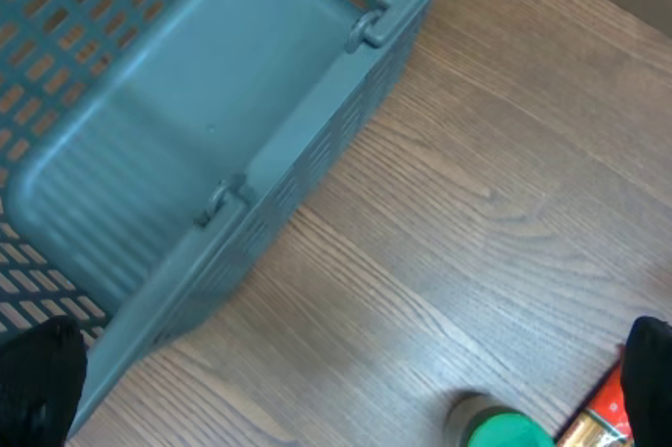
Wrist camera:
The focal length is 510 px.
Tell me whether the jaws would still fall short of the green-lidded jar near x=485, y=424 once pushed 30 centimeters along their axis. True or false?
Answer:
False.
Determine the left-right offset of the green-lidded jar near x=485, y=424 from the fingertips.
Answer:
3.8 inches right or so.
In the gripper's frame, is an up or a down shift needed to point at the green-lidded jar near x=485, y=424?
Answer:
It's down in the gripper's frame.
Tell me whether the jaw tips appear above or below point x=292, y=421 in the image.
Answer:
The jaw tips appear above point x=292, y=421 in the image.
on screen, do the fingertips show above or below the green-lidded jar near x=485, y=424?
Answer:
In the image, the fingertips are above the green-lidded jar near x=485, y=424.
